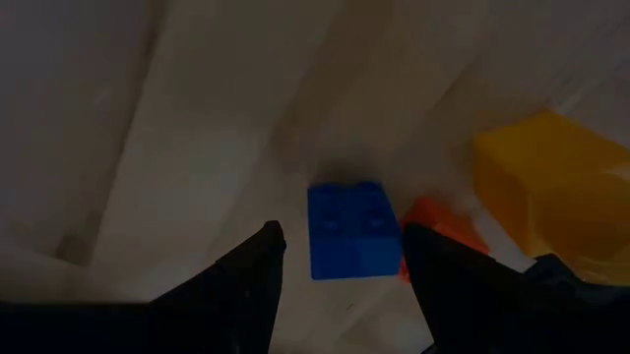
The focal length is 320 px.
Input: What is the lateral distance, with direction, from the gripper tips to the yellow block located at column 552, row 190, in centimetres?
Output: 5.8 centimetres right.
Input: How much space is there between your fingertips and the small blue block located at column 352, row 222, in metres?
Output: Roughly 0.005 metres.
